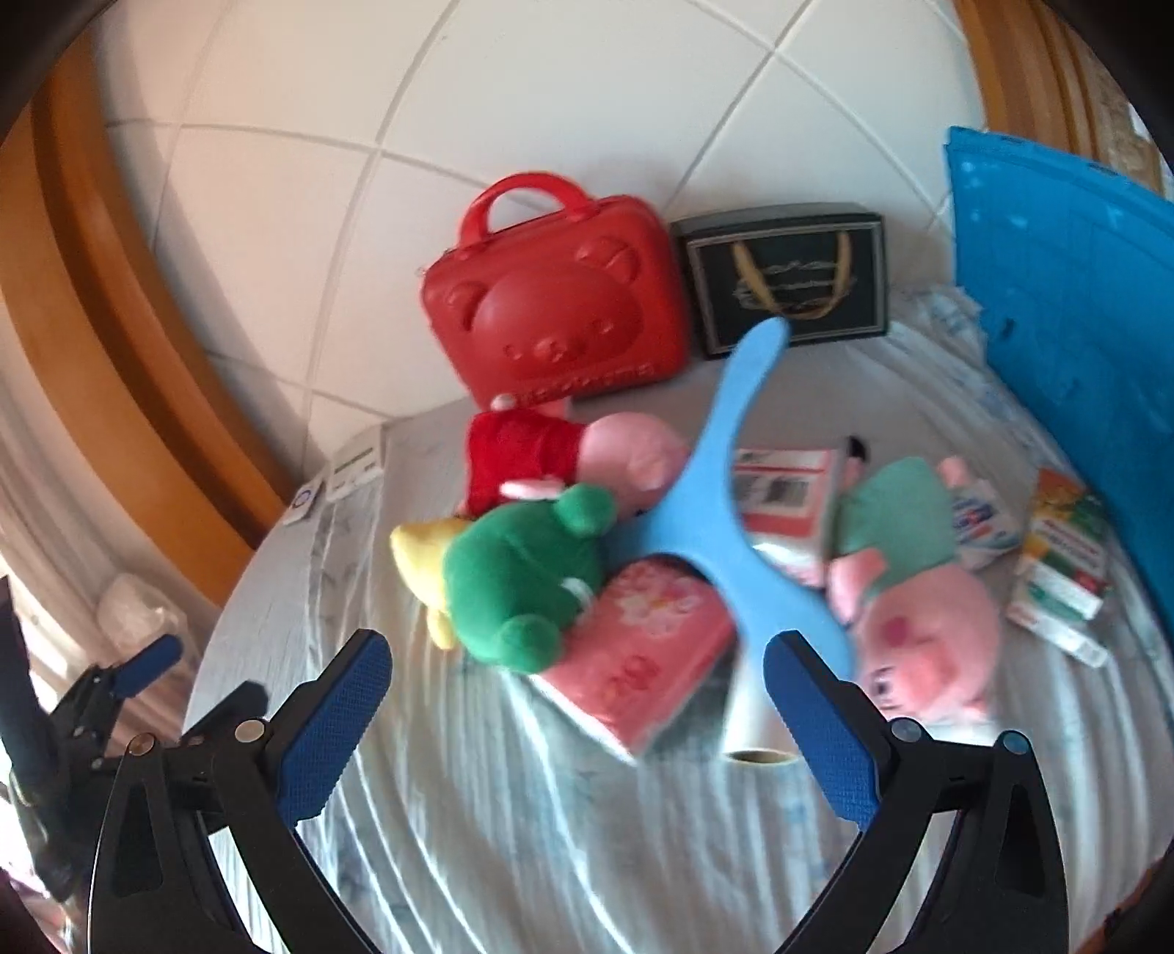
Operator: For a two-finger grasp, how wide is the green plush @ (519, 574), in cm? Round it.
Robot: Around 10 centimetres.
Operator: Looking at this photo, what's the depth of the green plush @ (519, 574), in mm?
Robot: Around 260 millimetres.
